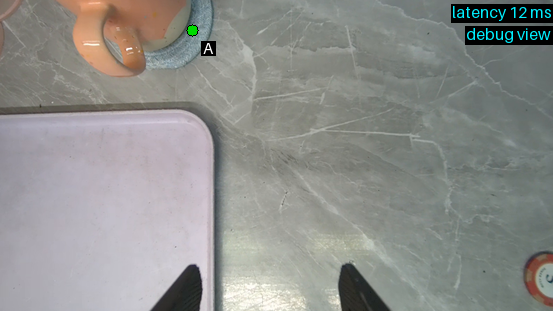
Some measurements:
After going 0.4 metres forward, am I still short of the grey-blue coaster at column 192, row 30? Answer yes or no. No
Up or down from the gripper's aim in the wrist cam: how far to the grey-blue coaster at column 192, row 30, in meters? up: 0.075
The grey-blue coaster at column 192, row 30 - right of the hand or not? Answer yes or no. No
